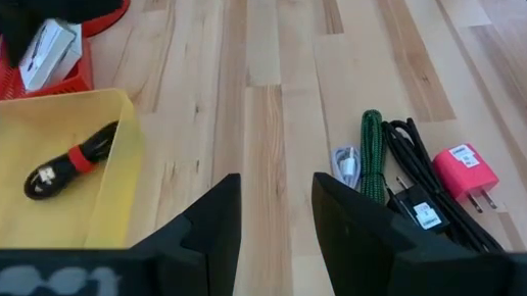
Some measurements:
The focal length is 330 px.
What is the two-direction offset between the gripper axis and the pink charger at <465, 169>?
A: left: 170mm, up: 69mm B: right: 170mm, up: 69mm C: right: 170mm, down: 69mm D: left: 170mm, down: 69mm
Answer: C
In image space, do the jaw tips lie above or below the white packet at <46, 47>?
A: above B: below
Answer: B
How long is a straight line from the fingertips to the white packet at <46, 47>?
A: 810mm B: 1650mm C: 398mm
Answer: C
